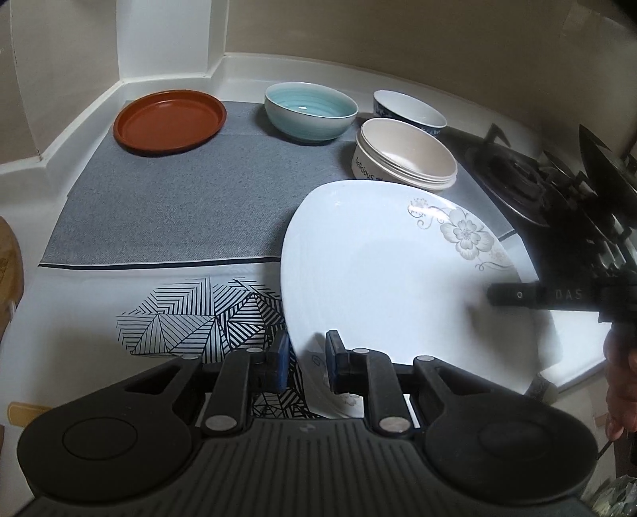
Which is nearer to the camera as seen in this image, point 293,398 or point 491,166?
point 293,398

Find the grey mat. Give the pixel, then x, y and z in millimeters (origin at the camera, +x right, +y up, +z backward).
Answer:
[179,207], at (-119, 54, -248)

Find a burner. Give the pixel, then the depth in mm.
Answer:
(530, 179), 389 mm

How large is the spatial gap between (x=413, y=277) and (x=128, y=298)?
0.21 m

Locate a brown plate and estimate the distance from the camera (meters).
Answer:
(170, 121), 0.323 meters

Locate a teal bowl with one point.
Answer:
(311,111)

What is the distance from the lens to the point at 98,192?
0.24m

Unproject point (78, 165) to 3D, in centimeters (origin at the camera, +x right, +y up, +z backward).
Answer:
(-27.7, 12.1, -25.8)

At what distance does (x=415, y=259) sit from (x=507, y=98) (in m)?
0.66

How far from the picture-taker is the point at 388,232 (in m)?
0.23

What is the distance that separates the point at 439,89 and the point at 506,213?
1.182 feet

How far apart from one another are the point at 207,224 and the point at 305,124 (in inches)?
6.62

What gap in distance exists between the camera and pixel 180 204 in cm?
25.1

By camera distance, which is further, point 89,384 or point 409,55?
point 409,55

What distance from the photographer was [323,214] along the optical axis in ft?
0.69

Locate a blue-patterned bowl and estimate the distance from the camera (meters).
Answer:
(410, 111), 0.405 meters

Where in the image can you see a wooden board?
(8, 259)

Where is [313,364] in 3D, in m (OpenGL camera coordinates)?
(0.002, -0.048, -0.138)

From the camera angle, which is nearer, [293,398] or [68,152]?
[293,398]

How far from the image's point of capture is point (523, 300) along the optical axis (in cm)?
17.6

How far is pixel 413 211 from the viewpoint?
23.6 centimetres

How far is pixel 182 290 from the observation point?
0.654 ft

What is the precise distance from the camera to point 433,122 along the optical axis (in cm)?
38.7
